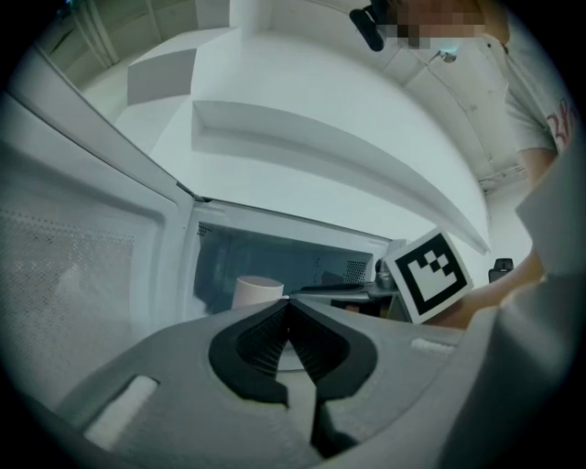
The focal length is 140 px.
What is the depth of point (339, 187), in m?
0.629
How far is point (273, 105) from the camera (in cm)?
42.4
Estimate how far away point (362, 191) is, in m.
0.657
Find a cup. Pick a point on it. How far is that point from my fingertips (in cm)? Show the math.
Where the fingertips would meet: pixel (300, 295), depth ≈ 11.0 cm
Cup: pixel (259, 291), depth ≈ 20.5 cm
Forward = object depth − fingertip depth = 20.5 − 11.0 = 9.5 cm
Right of the fingertips ≈ -5.8 cm
Down from the fingertips ≈ 4.1 cm
Total distance = √(forward² + right² + down²) = √(9.5² + (-5.8)² + 4.1²) = 11.9 cm
